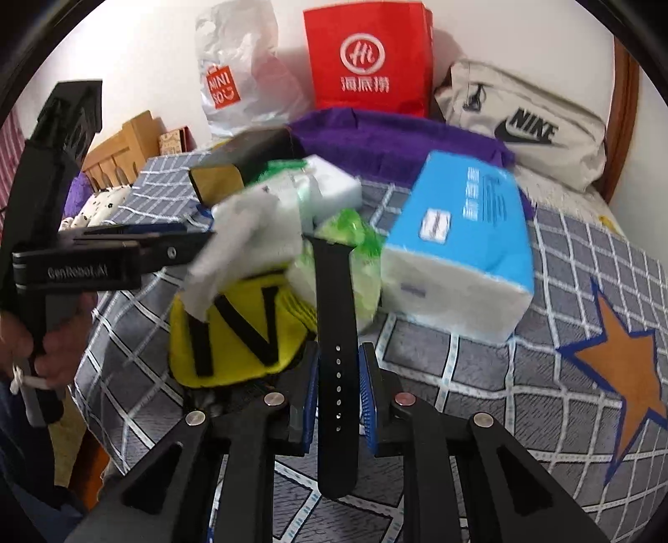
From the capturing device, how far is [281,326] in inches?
5.73

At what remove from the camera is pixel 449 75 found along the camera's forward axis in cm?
34.9

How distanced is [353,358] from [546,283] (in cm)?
18.6

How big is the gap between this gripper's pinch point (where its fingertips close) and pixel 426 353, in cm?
5.3

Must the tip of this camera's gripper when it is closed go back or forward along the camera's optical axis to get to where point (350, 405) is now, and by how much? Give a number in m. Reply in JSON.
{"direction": "back", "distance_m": 0.029}

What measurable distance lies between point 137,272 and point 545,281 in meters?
0.28

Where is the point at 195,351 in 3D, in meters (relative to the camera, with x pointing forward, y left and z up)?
(0.136, 0.088, -0.041)

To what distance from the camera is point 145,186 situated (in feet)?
1.21

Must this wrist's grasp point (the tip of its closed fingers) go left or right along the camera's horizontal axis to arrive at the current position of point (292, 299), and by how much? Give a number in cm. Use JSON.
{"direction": "left", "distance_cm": 3.0}

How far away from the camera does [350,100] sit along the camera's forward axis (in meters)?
0.41

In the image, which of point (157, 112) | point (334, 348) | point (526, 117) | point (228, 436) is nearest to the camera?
point (228, 436)

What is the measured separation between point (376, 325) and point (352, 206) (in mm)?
121

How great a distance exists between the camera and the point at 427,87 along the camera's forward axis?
353 millimetres

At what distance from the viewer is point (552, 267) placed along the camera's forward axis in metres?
0.18

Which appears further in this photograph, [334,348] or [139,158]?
[139,158]

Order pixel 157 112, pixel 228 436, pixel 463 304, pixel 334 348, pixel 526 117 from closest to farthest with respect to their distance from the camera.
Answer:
pixel 228 436 < pixel 334 348 < pixel 463 304 < pixel 526 117 < pixel 157 112

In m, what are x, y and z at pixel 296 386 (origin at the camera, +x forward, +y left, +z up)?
(0.086, 0.015, -0.036)

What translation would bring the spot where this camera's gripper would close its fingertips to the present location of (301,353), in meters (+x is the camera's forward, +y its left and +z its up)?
(0.011, 0.023, -0.003)

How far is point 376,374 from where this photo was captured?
0.09 meters

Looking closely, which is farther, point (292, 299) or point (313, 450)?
point (292, 299)

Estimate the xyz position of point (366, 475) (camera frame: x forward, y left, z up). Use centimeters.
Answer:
(10.1, -1.4, -9.5)

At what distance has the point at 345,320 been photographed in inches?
4.65

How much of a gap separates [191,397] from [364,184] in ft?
0.87

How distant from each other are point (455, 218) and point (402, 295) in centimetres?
5.6

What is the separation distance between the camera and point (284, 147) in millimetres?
279

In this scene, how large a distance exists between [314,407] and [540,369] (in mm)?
142

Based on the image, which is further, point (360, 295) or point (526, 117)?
point (526, 117)
